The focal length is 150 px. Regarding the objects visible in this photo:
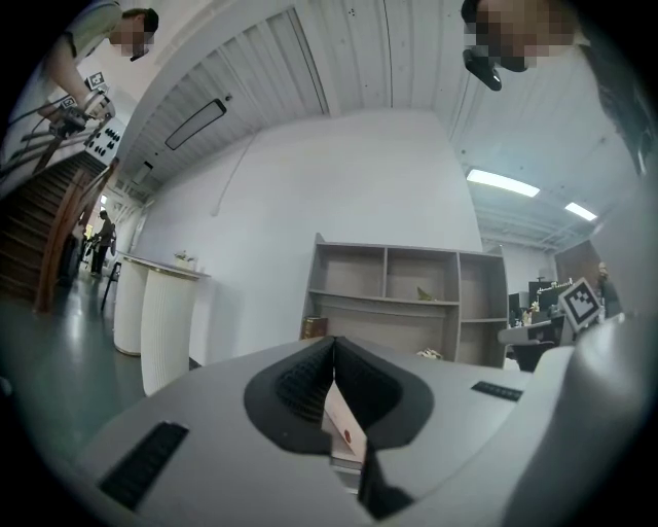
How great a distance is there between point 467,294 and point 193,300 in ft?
4.573

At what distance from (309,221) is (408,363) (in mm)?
905

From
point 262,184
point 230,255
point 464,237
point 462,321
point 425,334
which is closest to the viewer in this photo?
point 462,321

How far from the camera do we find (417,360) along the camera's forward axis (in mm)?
68

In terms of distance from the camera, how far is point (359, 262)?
0.749 metres

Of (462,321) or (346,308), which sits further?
(346,308)

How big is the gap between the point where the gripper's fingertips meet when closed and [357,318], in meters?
0.614

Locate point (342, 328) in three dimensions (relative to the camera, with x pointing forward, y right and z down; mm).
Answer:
(682, 49, 303)

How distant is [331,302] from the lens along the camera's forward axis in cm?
72.5

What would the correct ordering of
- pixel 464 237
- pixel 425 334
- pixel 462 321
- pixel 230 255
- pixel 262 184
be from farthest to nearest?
1. pixel 262 184
2. pixel 230 255
3. pixel 464 237
4. pixel 425 334
5. pixel 462 321

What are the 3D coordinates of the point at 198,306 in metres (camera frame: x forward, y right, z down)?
(0.947, -1.014, 0.328)

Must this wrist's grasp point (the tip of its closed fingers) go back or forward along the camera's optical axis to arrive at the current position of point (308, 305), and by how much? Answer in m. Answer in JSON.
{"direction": "forward", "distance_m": 0.530}

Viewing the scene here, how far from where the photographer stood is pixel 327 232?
0.856 m

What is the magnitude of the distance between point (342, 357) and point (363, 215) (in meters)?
0.827

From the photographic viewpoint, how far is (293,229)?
36.07 inches

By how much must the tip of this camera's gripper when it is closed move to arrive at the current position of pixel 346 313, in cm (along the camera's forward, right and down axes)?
(58.8, 6.0, 18.0)

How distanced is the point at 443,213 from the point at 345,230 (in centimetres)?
56.0

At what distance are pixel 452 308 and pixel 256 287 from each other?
1.003 metres

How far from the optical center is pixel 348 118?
116.2 centimetres

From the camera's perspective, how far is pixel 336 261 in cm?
77.6

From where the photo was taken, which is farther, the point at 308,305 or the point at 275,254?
the point at 275,254

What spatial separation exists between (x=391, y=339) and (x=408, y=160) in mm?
1101

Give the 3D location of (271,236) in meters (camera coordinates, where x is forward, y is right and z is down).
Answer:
(0.940, -0.382, -0.171)

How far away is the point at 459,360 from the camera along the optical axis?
523 mm

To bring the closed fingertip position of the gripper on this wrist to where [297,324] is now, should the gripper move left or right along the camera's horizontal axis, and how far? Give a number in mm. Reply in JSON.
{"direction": "left", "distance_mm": 184}

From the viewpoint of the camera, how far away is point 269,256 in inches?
35.49

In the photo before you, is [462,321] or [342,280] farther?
[342,280]
